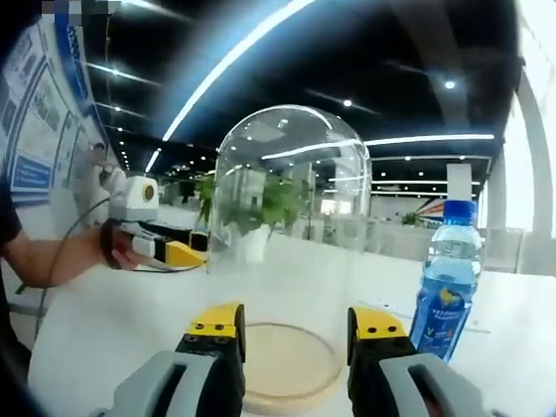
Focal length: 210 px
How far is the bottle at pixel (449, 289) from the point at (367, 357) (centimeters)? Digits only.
14.9
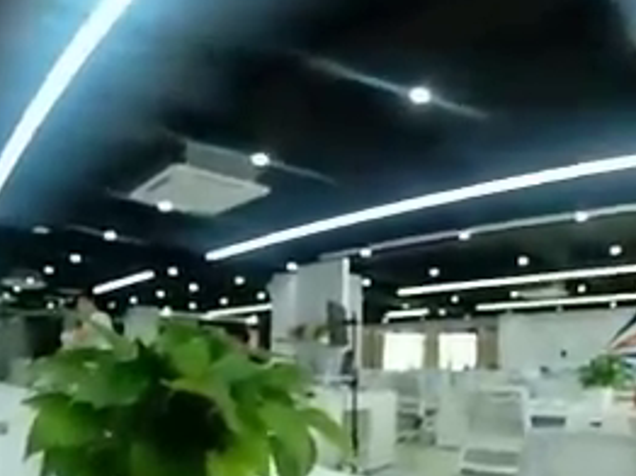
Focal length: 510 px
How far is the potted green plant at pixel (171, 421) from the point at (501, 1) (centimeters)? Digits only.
275.5
